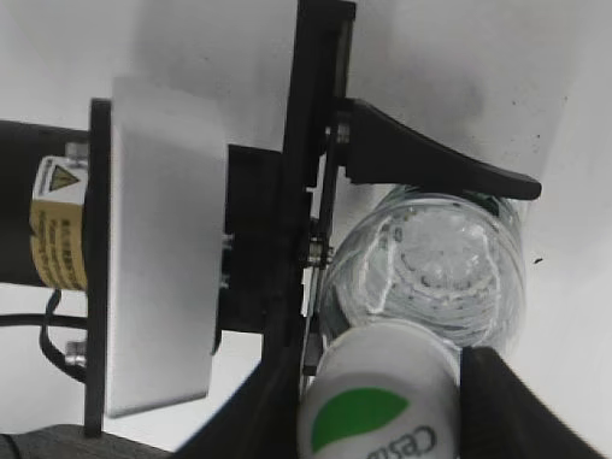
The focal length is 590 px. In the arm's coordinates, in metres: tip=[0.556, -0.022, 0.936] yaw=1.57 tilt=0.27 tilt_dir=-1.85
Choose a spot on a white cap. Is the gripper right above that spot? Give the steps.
White cap: pixel (380, 436)
Going straight down, the gripper lands at: (382, 391)
Offset right in the picture ~ 0.003 m
Offset up in the picture ~ 0.000 m
Picture right, in the arm's axes = (cos(yaw), sin(yaw)) = (cos(1.57), sin(1.57)) = (0.001, 1.000)
Picture up, in the arm's axes = (-sin(yaw), cos(yaw)) = (-1.000, 0.001)
Move = offset right * picture right + offset up * picture up = 0.003 * (0.001, 1.000) + 0.000 * (-1.000, 0.001) = (0.000, 0.003) m
Goal = tip + move = (0.556, -0.022) + (0.000, 0.003) = (0.556, -0.019) m
Distance to move = sqrt(0.000**2 + 0.003**2) = 0.003 m
Lined up (within 0.02 m)? 0.003 < 0.02, so yes
